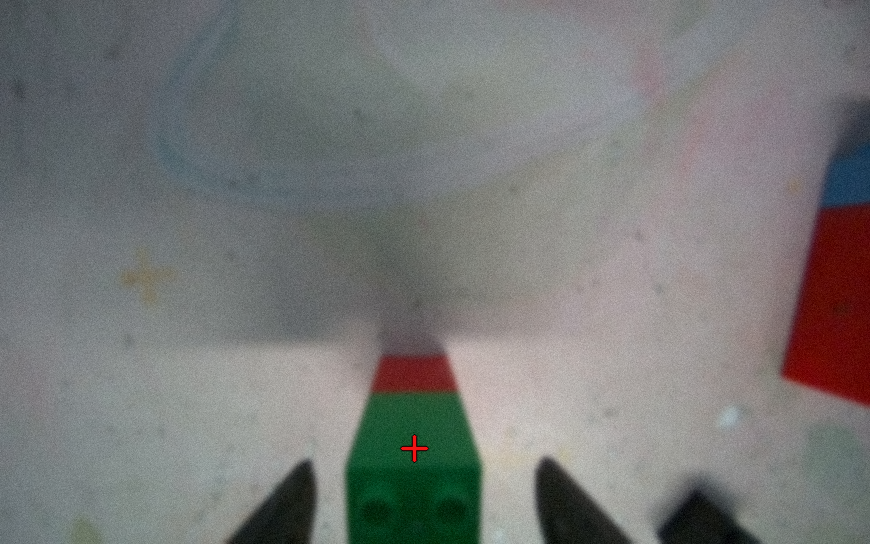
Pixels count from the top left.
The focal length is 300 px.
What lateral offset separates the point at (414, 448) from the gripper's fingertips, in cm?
0.3 centimeters to the left

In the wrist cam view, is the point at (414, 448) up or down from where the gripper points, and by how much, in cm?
2.1 centimeters up

